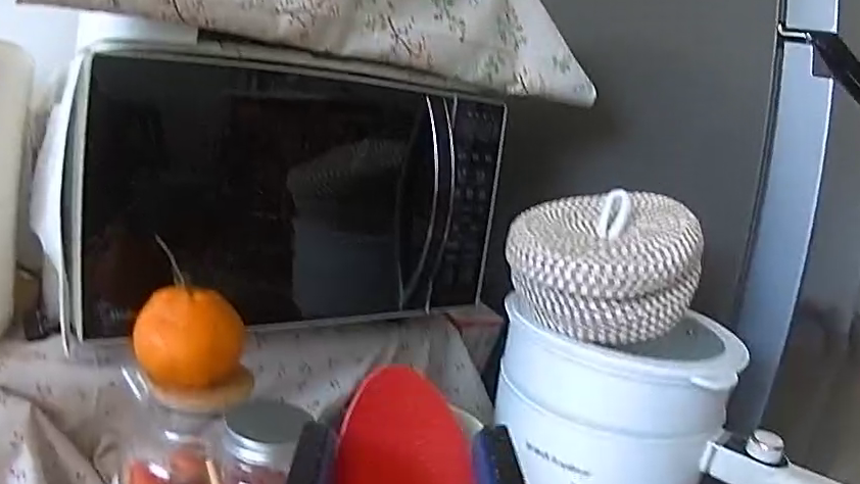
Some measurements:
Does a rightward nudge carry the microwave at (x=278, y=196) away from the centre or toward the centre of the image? Toward the centre.
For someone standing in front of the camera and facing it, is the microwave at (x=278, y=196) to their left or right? Right.
